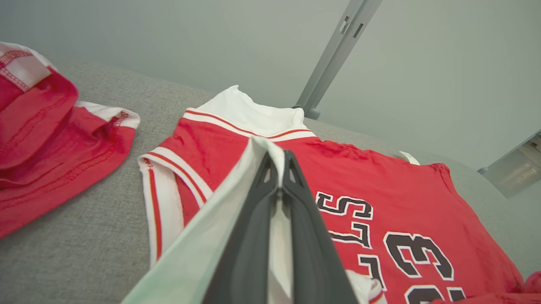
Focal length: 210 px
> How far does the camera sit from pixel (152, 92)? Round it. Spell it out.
Twenty-four centimetres
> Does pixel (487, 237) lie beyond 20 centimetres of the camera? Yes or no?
Yes
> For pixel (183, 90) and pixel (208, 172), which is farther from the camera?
Pixel (183, 90)
